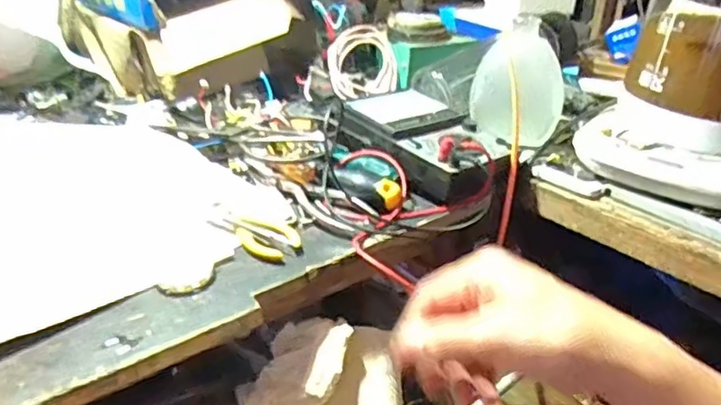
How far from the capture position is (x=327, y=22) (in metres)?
0.751

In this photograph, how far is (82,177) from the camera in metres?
0.560

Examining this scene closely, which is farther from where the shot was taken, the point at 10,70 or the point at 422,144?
the point at 10,70

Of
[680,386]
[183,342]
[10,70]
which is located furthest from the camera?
[10,70]

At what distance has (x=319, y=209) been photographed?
1.757ft

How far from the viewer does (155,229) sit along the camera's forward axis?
50.4cm

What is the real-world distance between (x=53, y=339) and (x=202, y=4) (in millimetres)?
504

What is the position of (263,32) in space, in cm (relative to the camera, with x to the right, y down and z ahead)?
(-11.7, -20.5, 72.5)

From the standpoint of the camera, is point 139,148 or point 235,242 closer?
point 235,242

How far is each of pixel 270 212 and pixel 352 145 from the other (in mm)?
123

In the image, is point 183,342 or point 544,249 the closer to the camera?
point 183,342

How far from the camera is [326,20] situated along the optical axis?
750 millimetres

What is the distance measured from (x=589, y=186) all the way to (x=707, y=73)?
14.8 centimetres

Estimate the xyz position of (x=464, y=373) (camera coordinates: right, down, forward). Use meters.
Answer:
(0.066, 0.108, 0.381)

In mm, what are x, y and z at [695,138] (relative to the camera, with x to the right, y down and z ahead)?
(317, -60, 566)

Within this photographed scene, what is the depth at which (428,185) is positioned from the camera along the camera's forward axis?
0.558 m

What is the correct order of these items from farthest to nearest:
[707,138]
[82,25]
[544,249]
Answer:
[544,249] → [82,25] → [707,138]

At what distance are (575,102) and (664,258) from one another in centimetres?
24.7

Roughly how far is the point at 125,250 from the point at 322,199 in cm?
17.1

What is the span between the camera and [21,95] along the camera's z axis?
709mm

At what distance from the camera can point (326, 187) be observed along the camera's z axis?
21.60 inches

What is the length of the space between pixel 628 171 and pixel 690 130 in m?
0.083

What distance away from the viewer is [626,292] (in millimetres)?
858
